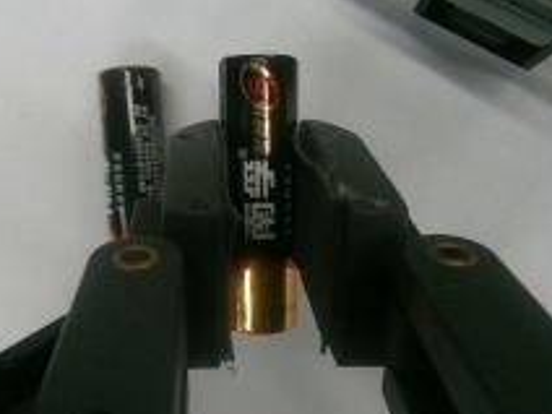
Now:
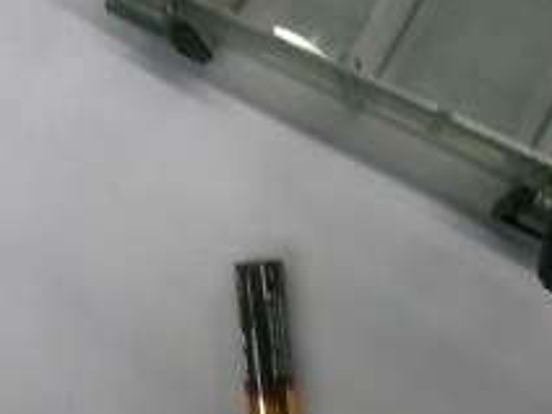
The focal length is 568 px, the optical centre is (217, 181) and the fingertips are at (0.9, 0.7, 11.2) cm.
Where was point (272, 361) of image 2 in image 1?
[139, 190]
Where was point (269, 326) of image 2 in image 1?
[136, 148]
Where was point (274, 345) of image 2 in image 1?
[143, 170]
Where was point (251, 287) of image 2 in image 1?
[115, 100]
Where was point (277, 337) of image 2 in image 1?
[147, 161]
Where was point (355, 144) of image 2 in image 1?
out of view
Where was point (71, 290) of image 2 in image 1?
out of view
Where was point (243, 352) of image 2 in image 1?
[106, 182]
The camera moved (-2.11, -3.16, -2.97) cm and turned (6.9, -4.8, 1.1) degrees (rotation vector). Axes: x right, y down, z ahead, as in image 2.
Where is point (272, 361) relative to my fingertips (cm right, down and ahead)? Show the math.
In image 1: (139, 190)
Lens distortion: small
Without the rotation = (139, 190) rotated by (-6.9, 4.8, -1.1) degrees = (187, 260)
Shift in y = 260 - 361 = -101 px
Pixels from centre = 260 - 181 = 79 px
Depth = (focal length * move down - pixels from centre * move ahead) / shift = (568 * (-3.16) - 79 * (-2.97)) / (-101) = (-1794.88 - (-234.63)) / (-101) = -1560.25 / (-101) = 15.4 cm
Right of the camera = (x - centre x) * depth / focal length = (272 - 217) * 15.4 / 568 = 1.5 cm
Down from the camera = (y - centre y) * depth / focal length = (361 - 181) * 15.4 / 568 = 4.9 cm
Offset = (right, down, depth) - fingertips = (1.5, 4.9, 15.4) - (0.9, 0.7, 11.2) = (0.6, 4.2, 4.2) cm
Would closing now pinch that exact spot? no
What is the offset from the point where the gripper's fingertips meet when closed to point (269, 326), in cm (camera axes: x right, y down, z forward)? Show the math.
In image 1: (136, 148)
Lens distortion: small
Without the rotation = (136, 148) rotated by (-6.9, 4.8, -1.1) degrees = (184, 218)
Shift in y = 218 - 326 = -108 px
Pixels from centre = 218 - 181 = 37 px
Depth = (focal length * move down - pixels from centre * move ahead) / shift = (568 * (-3.16) - 37 * (-2.97)) / (-108) = (-1794.88 - (-109.89)) / (-108) = -1684.99 / (-108) = 15.6 cm
Right of the camera = (x - centre x) * depth / focal length = (269 - 217) * 15.6 / 568 = 1.4 cm
Down from the camera = (y - centre y) * depth / focal length = (326 - 181) * 15.6 / 568 = 4.0 cm
Offset = (right, down, depth) - fingertips = (1.4, 4.0, 15.6) - (0.9, 0.7, 11.2) = (0.5, 3.3, 4.4) cm
Would closing now pinch that exact spot? no
